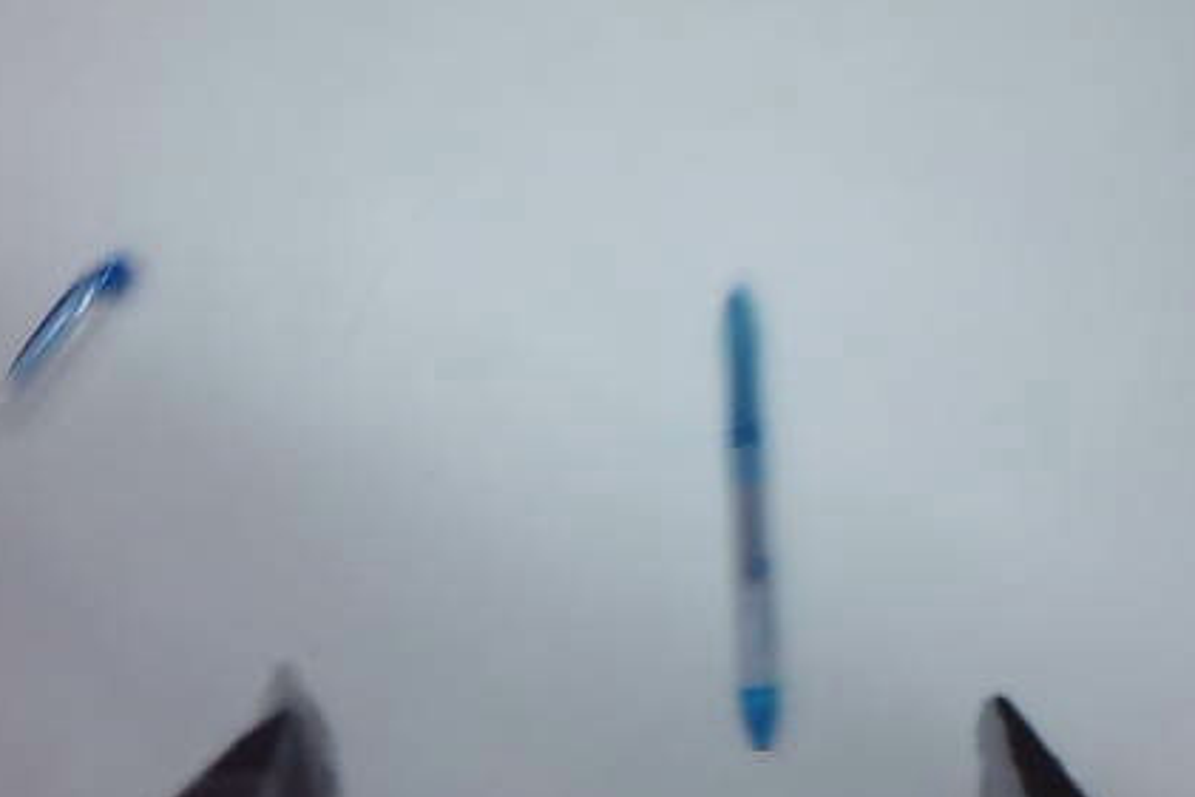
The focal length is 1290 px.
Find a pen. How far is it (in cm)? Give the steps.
Pixel: (745, 523)
Edge pixels: (742, 287), (761, 749)
Size in the image = sqrt((761 - 742)**2 + (749 - 287)**2) = 462 px
True size ~ 13.5 cm
Distance = focal length * true size / size in the image = 1290 * 13.5 / 462 = 37.7 cm
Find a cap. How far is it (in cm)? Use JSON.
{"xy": [69, 324], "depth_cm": 43.5}
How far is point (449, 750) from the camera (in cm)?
38.1
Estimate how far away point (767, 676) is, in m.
0.374
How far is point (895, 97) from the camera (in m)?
0.419
